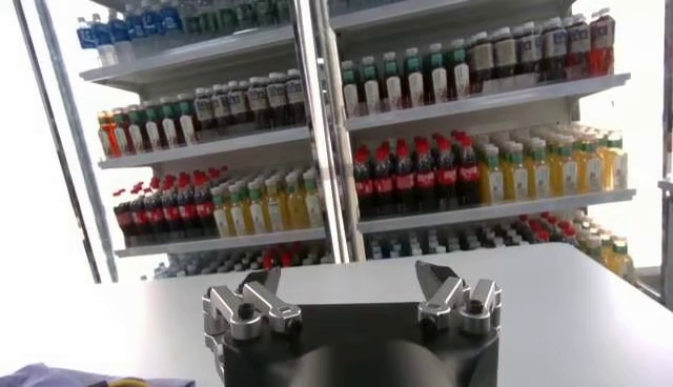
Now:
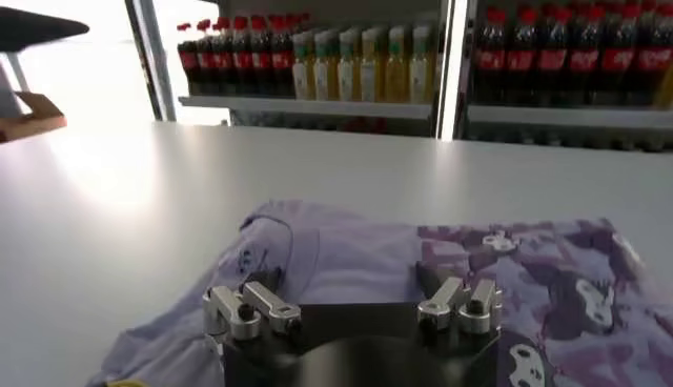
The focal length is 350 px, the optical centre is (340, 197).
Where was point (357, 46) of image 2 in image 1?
[263, 190]
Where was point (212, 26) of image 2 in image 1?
[144, 189]
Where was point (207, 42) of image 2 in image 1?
[140, 202]
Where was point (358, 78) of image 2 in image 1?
[267, 214]
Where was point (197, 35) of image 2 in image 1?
[130, 197]
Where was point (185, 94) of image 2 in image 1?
[122, 247]
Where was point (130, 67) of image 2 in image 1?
[71, 225]
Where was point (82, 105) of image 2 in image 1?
[16, 267]
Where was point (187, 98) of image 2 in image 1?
[124, 250]
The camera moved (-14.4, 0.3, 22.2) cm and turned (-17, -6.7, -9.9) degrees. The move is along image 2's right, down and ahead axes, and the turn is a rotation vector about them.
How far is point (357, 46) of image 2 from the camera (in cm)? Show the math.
In image 1: (263, 190)
Lens distortion: small
With the camera's turn undone = (263, 190) rotated by (17, 6.7, 9.9) degrees = (314, 73)
Parallax in x = 314 - 357 = -43 px
Pixels from centre = 314 - 340 = -26 px
Depth = (focal length * move right - pixels from centre * move ahead) / parallax = (350 * (-14.4) - (-26) * 22.2) / (-43) = (-5040 - (-577.2)) / (-43) = -4462.8 / (-43) = 103.8 cm
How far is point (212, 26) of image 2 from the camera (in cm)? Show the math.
In image 1: (144, 189)
Lens distortion: small
With the camera's turn undone = (144, 189) rotated by (17, 6.7, 9.9) degrees = (197, 54)
Parallax in y = 54 - 26 = 28 px
Pixels from centre = 54 - 197 = -143 px
Depth = (focal length * move down - pixels from centre * move ahead) / parallax = (350 * 0.3 - (-143) * 22.2) / 28 = (105 - (-3174.6)) / 28 = 3279.6 / 28 = 117.1 cm
